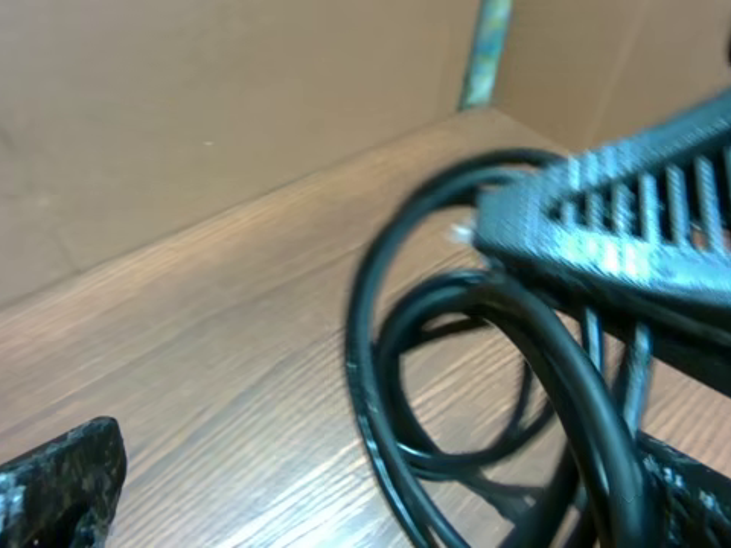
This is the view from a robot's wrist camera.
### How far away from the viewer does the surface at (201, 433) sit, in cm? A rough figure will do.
Around 48 centimetres.

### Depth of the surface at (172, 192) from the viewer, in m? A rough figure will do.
Around 0.63 metres.

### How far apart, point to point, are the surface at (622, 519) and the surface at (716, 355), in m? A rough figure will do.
Around 0.04 metres.

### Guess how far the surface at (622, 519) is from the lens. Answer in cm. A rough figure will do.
Around 8 centimetres.

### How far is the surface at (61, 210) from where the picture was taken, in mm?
Around 555 millimetres.

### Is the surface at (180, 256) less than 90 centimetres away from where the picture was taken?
Yes.

